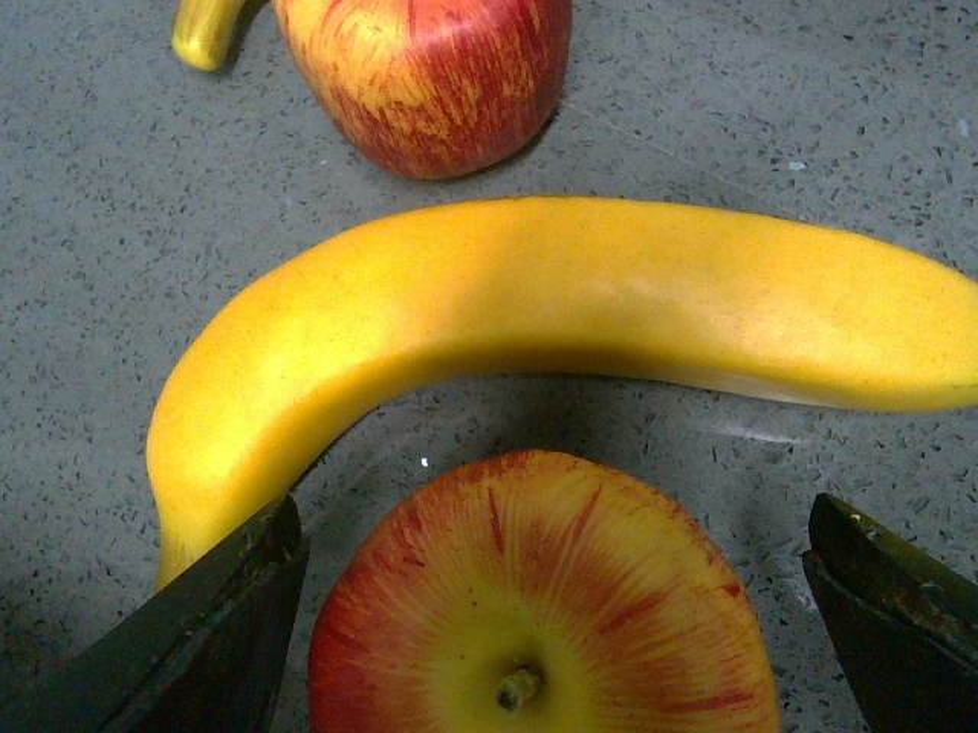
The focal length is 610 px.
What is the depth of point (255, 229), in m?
0.185
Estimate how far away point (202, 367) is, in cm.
13.6
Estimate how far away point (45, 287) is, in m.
0.193
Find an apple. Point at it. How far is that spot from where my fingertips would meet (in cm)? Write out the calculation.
Where the fingertips would meet: at (542, 504), depth ≈ 10.2 cm
Apple: at (535, 610), depth ≈ 7.5 cm
Ahead = object depth - fingertip depth = 7.5 - 10.2 = -2.7 cm
Right of the fingertips ≈ -0.3 cm
Down from the fingertips ≈ 0.8 cm
Straight-line distance = sqrt(ahead^2 + right^2 + down^2) = sqrt((-2.7)^2 + (-0.3)^2 + 0.8^2) = 2.8 cm
